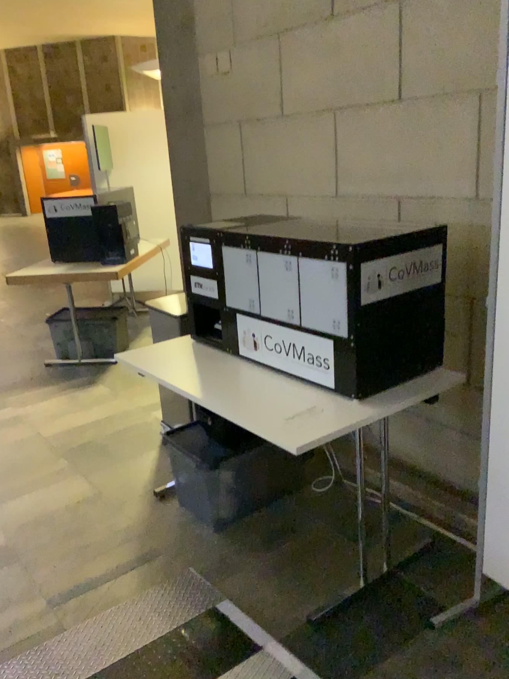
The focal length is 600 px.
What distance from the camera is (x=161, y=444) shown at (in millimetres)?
2757

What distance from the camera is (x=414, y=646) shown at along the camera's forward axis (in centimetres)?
189

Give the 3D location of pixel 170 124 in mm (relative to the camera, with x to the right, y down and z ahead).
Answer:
(-522, -1334, 3746)

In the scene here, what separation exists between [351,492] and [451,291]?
1.00 metres

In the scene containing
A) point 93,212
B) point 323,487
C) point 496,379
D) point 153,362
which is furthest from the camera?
point 93,212

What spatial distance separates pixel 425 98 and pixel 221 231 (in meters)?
0.98

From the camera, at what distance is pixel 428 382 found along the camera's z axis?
6.75 feet

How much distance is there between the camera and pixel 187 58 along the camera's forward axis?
3.63 meters

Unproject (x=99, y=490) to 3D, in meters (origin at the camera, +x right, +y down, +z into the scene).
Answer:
(-0.74, 0.72, 2.89)

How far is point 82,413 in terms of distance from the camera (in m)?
3.78

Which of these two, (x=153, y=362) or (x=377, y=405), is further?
(x=153, y=362)

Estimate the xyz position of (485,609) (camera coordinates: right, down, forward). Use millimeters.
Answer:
(769, 899, 2011)

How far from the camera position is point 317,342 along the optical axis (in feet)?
6.72

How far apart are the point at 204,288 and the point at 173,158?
1.58m

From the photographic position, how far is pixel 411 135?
8.29 ft

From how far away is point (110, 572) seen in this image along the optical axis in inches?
90.8

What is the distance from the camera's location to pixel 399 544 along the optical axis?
2.37m

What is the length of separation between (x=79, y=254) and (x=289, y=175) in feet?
7.78

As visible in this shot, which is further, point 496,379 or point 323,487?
point 323,487

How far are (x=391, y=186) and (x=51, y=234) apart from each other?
3138 mm

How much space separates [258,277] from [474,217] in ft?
2.86

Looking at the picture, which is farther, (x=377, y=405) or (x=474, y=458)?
(x=474, y=458)

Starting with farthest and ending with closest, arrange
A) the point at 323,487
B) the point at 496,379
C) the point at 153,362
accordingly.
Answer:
the point at 323,487 > the point at 153,362 > the point at 496,379
